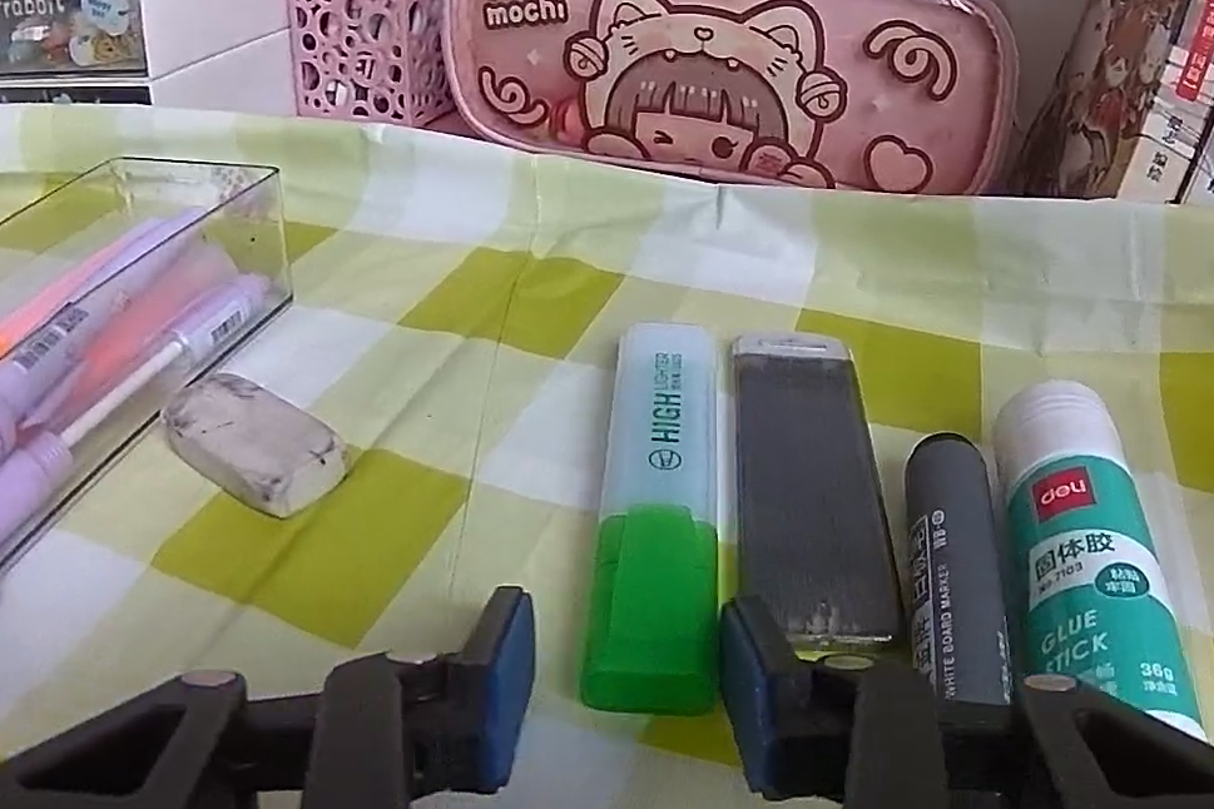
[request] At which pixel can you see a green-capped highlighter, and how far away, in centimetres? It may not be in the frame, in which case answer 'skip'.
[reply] (x=655, y=532), 17.7 cm
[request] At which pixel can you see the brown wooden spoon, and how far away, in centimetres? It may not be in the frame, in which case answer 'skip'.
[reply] skip
